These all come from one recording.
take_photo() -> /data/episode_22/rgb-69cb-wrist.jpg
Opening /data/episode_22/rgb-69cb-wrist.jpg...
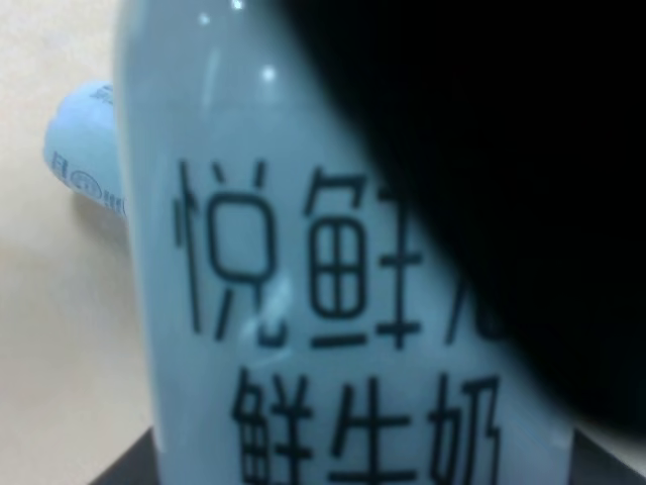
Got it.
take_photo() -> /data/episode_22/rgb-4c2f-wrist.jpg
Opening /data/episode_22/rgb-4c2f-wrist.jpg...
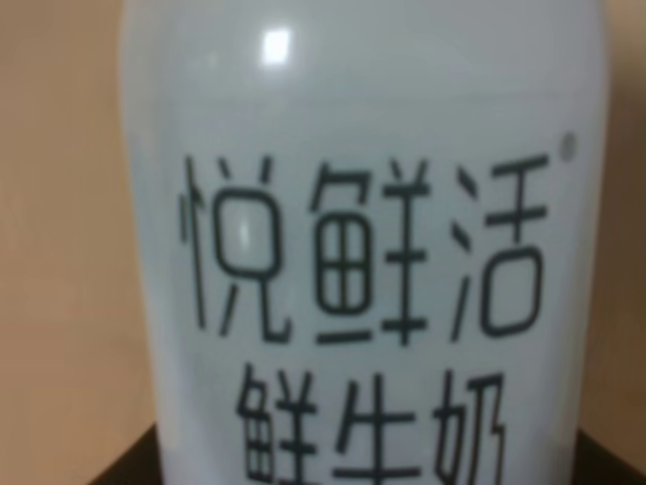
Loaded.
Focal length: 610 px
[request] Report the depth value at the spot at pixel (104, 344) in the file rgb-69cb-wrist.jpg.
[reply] 28.2 cm.
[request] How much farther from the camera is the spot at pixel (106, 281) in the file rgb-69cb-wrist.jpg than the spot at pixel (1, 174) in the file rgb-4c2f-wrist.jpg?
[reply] 8.3 cm.
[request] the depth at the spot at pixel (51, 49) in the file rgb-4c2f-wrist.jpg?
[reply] 20.5 cm.
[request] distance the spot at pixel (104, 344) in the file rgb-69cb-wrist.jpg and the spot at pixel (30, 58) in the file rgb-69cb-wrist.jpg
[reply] 14.5 cm.
